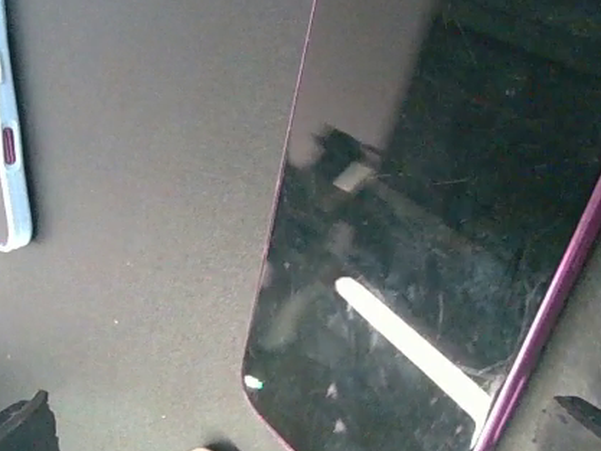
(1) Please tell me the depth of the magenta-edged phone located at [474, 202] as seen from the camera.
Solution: 11 cm.
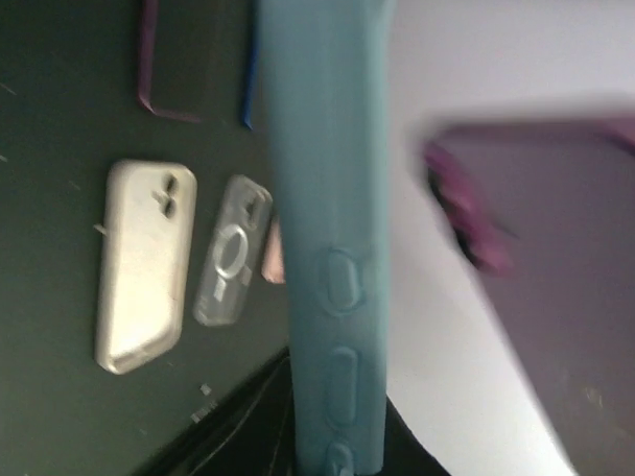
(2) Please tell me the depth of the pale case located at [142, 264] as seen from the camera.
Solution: 31 cm.
